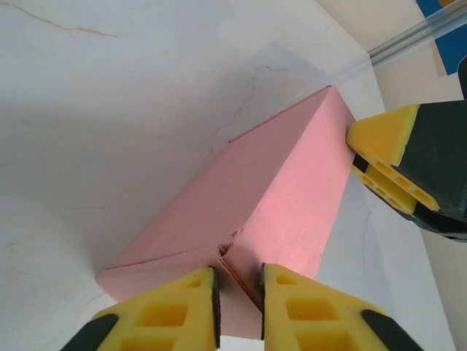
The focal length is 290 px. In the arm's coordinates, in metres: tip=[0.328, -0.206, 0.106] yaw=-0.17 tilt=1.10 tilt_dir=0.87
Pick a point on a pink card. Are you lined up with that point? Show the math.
Pink card: pixel (261, 205)
Where the gripper would land if it went straight down: (238, 282)
Error right in the image ≈ 0.011 m
Error up in the image ≈ 0.028 m
Image right, in the arm's axes = (cos(yaw), sin(yaw)) = (cos(-0.17), sin(-0.17)) = (0.986, -0.169)
Image up, in the arm's axes = (-sin(yaw), cos(yaw)) = (0.169, 0.986)
Move = error right * image right + error up * image up = 0.011 * (0.986, -0.169) + 0.028 * (0.169, 0.986) = (0.016, 0.026) m
Target = tip + move = (0.328, -0.206) + (0.016, 0.026) = (0.344, -0.180) m
Distance to move = sqrt(0.016^2 + 0.026^2) = 0.031 m
Lined up (within 0.02 m)? 0.031 >= 0.02, so no
